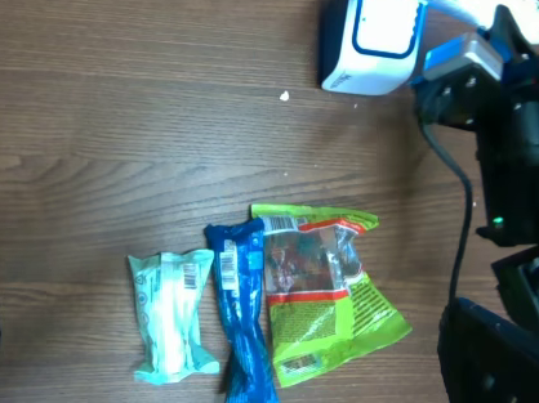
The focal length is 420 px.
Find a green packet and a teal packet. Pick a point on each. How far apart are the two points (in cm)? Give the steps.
Green packet: at (335, 321), depth ≈ 41.9 cm
Teal packet: at (169, 274), depth ≈ 39.7 cm
Difference across the image ≈ 17.3 cm
Depth difference = 41.9 - 39.7 = 2.2 cm
Distance = √(difference across the image² + depth difference²) = √(17.3² + 2.2²) = 17.4 cm
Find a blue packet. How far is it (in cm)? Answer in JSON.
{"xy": [235, 241], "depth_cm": 42.4}
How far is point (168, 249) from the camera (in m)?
0.435
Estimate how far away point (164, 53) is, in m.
0.456
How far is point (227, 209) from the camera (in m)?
0.452
